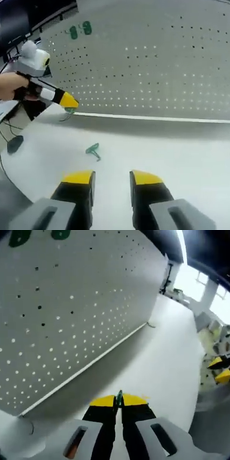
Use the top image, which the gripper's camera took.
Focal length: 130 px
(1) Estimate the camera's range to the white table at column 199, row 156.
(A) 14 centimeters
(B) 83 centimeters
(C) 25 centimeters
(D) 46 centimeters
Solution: C
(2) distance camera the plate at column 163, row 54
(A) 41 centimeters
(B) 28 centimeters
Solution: B
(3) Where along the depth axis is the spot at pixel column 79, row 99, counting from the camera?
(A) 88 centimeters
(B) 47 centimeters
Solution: B
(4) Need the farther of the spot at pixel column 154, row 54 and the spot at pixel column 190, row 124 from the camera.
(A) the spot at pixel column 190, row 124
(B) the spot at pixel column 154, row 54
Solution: A
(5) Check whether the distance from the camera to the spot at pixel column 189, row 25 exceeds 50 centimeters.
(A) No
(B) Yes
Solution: A
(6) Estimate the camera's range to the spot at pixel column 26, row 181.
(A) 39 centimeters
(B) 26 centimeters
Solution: B
